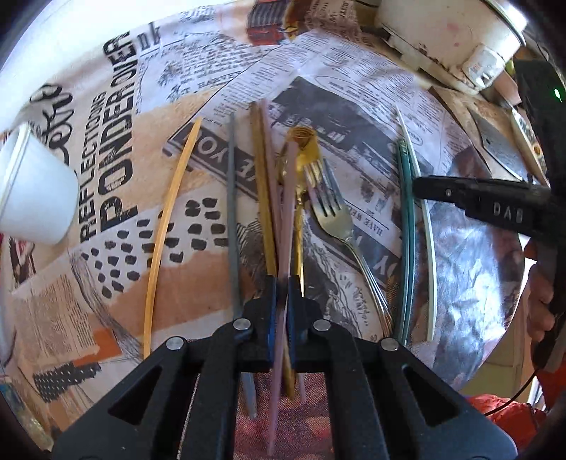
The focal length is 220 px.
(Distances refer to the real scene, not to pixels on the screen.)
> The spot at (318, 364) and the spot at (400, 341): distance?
10.8cm
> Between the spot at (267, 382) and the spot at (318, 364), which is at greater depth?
The spot at (267, 382)
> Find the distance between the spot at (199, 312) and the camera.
12.8cm
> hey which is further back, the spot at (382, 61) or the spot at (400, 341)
The spot at (382, 61)
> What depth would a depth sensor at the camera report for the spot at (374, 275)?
14.6cm
